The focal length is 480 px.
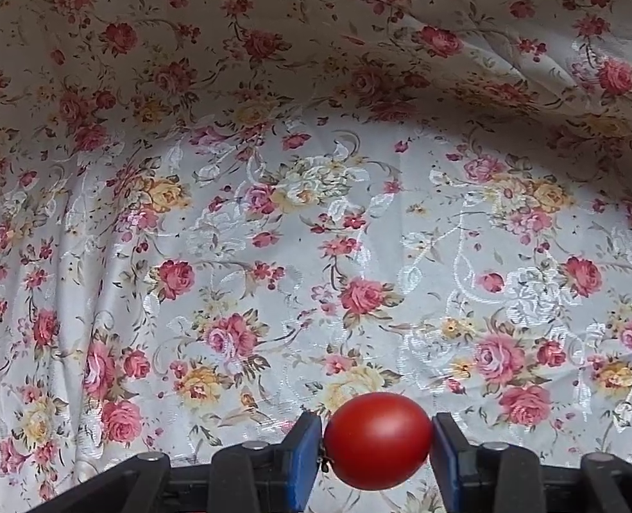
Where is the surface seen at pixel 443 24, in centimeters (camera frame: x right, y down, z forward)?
(7.2, -14.4, 26.1)

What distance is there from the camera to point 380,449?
0.121 metres

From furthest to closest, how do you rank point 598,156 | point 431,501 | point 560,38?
point 598,156
point 560,38
point 431,501

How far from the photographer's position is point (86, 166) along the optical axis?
1.093 ft

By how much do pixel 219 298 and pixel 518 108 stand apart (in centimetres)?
22.6

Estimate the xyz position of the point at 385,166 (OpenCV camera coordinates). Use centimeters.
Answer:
(4.3, -5.8, 30.0)

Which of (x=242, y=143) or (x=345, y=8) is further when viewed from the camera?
(x=242, y=143)

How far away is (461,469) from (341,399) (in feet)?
0.494

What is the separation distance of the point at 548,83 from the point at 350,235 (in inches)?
5.99

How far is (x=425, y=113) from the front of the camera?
0.316 m

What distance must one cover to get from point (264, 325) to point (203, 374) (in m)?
0.045

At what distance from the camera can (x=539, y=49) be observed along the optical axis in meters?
0.246

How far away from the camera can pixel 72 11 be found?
275mm

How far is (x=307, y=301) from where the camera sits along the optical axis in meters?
0.270

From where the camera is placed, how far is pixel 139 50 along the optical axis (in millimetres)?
320

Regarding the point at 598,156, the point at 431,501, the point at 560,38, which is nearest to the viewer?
the point at 431,501

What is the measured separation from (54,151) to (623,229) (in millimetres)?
430

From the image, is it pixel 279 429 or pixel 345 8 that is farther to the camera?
pixel 345 8

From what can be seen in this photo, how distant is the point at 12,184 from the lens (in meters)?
0.337

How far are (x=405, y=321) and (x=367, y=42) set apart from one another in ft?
0.582

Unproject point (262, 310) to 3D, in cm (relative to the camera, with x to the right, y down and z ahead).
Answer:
(-3.0, 3.0, 27.0)

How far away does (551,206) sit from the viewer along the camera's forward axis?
279mm
